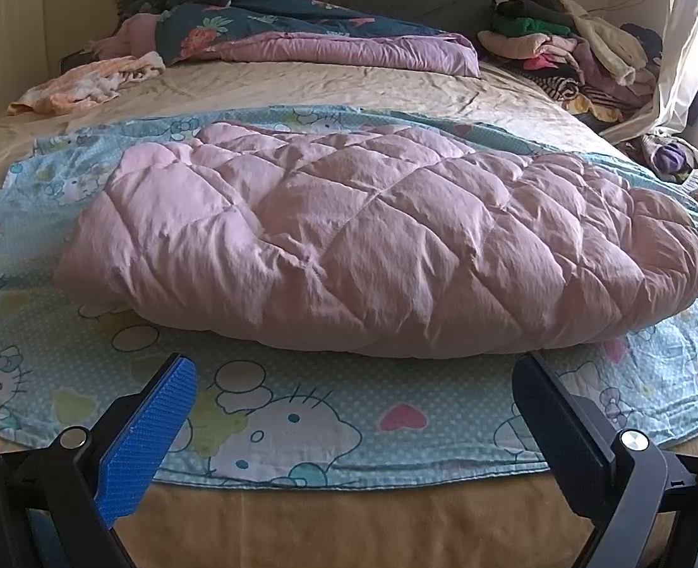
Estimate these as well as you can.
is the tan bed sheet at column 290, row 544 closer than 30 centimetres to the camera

yes

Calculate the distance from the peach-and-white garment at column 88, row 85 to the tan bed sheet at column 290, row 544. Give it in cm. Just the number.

116.6

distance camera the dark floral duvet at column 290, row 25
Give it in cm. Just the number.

116.5

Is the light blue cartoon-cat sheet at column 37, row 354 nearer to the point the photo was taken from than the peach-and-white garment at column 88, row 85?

yes

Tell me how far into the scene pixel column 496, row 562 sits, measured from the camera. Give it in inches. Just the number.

7.0

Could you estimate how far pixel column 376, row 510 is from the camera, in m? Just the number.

0.203

